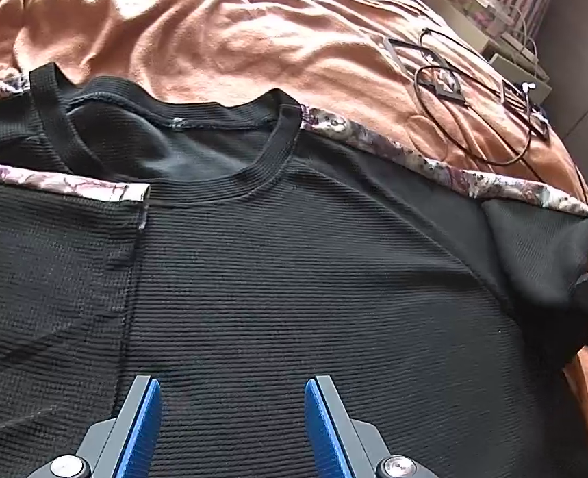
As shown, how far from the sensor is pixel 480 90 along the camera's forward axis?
497 millimetres

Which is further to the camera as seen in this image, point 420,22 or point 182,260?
point 420,22

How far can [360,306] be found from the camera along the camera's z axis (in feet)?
0.813

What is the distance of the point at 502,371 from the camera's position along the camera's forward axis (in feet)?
0.856

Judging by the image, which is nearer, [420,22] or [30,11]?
[30,11]

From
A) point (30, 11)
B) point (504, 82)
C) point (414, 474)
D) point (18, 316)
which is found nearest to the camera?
point (414, 474)

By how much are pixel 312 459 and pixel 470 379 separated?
0.126 metres

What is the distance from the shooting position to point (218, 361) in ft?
0.629

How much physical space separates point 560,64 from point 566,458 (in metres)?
1.588

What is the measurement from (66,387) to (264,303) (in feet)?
0.364

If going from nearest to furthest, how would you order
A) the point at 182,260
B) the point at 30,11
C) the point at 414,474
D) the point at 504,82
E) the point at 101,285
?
the point at 414,474
the point at 101,285
the point at 182,260
the point at 30,11
the point at 504,82

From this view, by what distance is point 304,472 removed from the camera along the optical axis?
0.570 feet

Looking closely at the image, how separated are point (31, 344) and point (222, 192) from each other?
148 mm

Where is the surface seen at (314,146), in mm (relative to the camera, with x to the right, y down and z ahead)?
(17, -71, 322)

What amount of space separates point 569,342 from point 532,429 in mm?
83

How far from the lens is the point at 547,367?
28.6cm

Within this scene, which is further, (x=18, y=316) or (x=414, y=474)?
(x=18, y=316)

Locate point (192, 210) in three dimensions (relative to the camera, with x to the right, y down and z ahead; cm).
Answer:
(-6.0, -1.7, 24.3)

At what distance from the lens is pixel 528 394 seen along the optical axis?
0.846 ft

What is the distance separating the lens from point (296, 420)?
0.189 metres

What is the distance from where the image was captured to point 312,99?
35.3cm

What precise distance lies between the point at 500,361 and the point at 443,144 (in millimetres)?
231

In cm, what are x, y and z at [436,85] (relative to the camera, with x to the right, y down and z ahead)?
(17.0, -17.9, 45.0)
